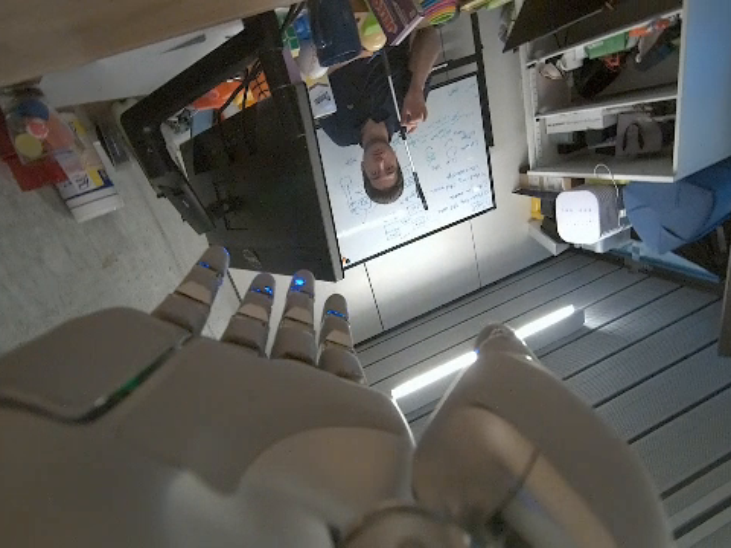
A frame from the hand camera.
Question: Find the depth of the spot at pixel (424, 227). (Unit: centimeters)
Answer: It's about 214cm away.

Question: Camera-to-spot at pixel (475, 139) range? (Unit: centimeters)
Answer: Estimated at 206cm.

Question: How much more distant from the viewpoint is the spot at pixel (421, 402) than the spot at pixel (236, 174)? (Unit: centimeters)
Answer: It's 104cm farther away.

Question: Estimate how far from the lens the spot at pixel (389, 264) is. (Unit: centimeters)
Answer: I'd say 241cm.

